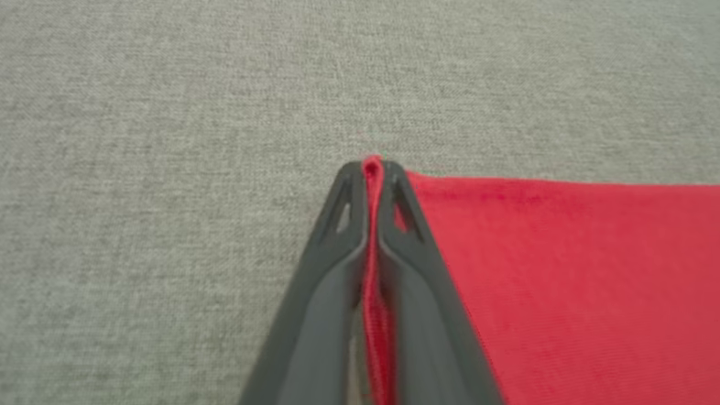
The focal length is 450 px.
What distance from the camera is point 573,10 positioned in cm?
19.4

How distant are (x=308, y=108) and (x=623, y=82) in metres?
0.121

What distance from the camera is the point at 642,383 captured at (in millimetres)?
101

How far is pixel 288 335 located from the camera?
2.58 inches

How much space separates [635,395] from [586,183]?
5.7 cm

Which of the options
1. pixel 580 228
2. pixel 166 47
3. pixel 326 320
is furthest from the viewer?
pixel 166 47

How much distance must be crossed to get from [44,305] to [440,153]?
105mm

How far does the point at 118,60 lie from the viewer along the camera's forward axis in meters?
0.136

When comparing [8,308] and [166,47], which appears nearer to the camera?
[8,308]

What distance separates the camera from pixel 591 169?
13.8 centimetres

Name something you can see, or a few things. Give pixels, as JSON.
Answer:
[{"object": "red hem", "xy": [373, 294]}]

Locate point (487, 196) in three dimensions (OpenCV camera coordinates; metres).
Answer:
(0.035, -0.002, 0.123)

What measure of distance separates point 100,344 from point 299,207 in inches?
2.05

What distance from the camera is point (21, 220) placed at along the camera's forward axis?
0.104m

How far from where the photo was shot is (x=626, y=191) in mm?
132

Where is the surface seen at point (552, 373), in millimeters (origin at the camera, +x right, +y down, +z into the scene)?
(41, 36, 100)

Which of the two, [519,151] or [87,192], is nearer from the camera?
[87,192]

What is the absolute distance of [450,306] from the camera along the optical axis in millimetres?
71
